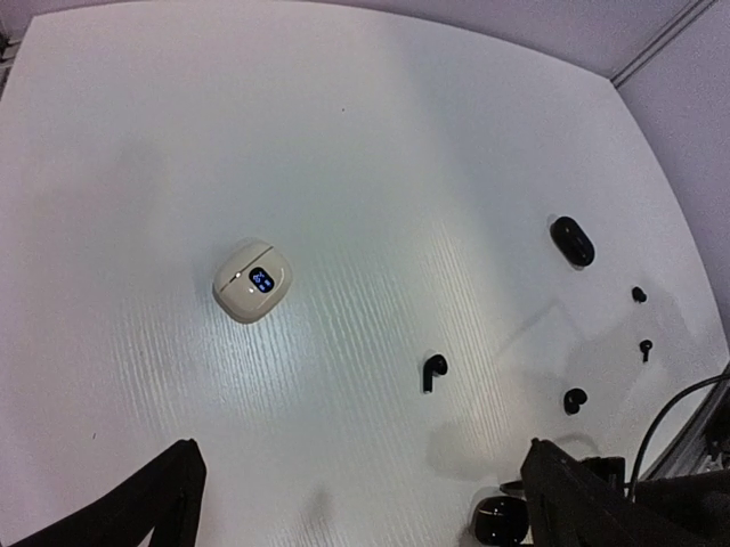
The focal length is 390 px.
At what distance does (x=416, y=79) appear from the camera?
1.423 ft

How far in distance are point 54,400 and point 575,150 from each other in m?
0.68

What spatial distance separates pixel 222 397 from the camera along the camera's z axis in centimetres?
24.5

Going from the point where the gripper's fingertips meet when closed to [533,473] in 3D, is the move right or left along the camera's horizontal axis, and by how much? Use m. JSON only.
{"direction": "right", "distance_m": 0.047}

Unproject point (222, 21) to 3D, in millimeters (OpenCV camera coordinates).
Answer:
(-159, -283, 365)

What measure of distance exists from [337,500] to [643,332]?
0.45 m

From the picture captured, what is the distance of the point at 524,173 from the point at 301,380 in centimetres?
35.6

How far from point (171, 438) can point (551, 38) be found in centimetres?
83.1

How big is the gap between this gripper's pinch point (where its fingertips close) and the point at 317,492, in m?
0.19

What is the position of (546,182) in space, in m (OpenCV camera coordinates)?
(0.237, -0.109, 0.453)

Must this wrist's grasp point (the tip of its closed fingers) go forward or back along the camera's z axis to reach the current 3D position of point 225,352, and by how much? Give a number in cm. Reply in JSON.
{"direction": "forward", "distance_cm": 16.4}

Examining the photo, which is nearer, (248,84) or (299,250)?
(299,250)

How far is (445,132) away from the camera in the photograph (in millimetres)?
414

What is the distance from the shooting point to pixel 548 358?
0.35 metres

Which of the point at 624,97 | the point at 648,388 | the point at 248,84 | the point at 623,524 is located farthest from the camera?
the point at 624,97

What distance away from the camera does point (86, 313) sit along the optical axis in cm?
22.8

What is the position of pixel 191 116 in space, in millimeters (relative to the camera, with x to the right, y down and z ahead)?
(-154, -136, 310)

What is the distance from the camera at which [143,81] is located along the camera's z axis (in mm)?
304

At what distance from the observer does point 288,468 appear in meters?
0.24

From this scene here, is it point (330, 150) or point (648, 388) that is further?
point (648, 388)

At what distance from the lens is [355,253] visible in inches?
12.56

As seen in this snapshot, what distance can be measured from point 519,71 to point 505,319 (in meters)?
0.43

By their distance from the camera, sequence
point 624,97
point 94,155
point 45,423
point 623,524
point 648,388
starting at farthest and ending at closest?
1. point 624,97
2. point 648,388
3. point 94,155
4. point 45,423
5. point 623,524

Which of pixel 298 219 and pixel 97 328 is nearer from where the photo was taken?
pixel 97 328

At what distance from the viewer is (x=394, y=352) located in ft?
0.98

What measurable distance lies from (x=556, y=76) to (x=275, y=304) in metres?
0.65

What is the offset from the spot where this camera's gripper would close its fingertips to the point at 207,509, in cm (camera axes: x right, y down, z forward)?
(-10.4, 11.0, 12.0)
